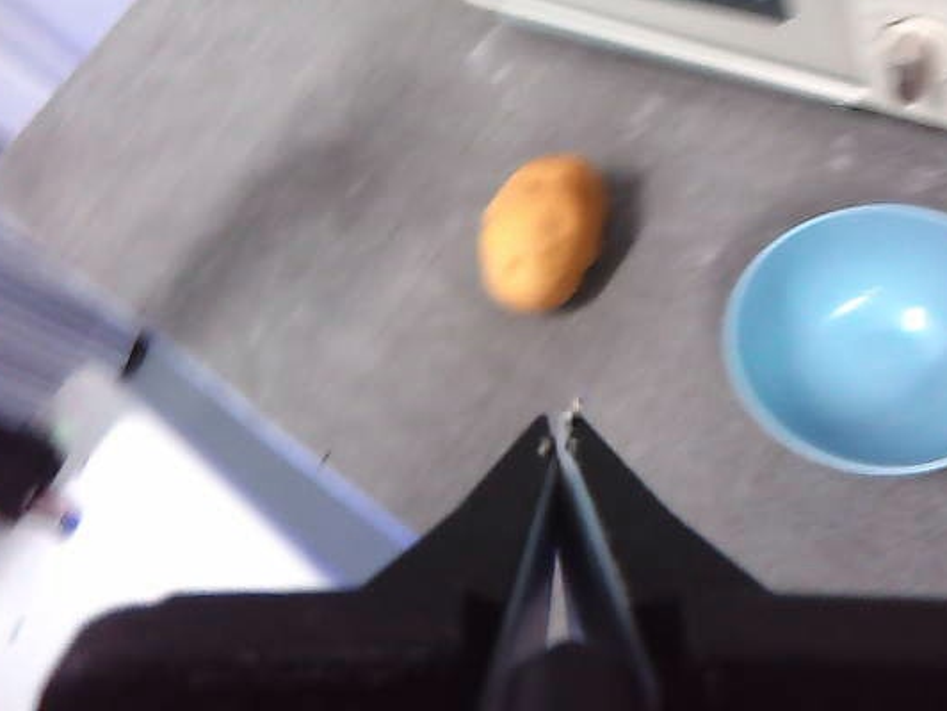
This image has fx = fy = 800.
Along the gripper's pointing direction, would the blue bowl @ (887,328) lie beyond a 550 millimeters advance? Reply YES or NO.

NO

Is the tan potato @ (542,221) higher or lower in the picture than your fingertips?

In the picture, the tan potato @ (542,221) appears higher than the fingertips.

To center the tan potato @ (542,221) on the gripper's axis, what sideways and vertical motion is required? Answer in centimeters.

It's 0.8 centimeters left and 5.3 centimeters down.

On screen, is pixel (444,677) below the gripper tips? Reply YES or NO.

YES.

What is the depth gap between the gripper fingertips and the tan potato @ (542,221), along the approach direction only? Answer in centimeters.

Roughly 29.5 centimeters ahead of the tips.

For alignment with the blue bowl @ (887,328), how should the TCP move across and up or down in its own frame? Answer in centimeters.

It's 15.7 centimeters right and 8.8 centimeters down.

